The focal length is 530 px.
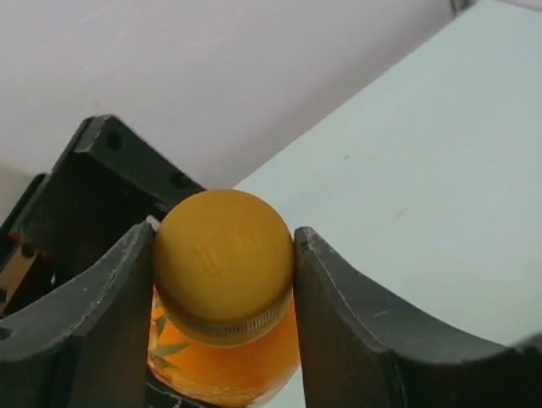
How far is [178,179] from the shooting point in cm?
23.0

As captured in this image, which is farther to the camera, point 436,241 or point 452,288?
point 436,241

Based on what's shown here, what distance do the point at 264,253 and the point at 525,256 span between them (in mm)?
523

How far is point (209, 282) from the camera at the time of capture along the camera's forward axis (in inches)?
5.00

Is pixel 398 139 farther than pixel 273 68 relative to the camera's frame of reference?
No

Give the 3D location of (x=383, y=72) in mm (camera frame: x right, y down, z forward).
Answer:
(186, -219, 877)

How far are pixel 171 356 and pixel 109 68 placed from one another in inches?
24.75

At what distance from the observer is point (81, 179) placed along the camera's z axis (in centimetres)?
20.9

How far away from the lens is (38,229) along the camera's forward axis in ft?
0.634

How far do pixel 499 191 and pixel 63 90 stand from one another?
0.575 m

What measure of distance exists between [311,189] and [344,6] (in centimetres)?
31.1

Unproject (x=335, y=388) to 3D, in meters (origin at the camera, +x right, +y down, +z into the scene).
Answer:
(0.009, 0.027, 0.081)

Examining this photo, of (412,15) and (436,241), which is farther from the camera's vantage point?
(412,15)

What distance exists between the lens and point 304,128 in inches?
36.66

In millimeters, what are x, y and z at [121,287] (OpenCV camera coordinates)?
(-28, 16, 98)

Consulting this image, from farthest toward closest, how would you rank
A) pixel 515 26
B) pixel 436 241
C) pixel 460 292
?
pixel 515 26 → pixel 436 241 → pixel 460 292

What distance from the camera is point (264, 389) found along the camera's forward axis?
0.172m

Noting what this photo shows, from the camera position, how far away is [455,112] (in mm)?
754

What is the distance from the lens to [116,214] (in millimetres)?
215

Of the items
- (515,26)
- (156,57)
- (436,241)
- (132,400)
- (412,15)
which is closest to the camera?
(132,400)

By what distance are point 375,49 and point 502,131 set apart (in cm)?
30.3

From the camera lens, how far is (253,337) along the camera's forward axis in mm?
136

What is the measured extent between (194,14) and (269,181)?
272 mm
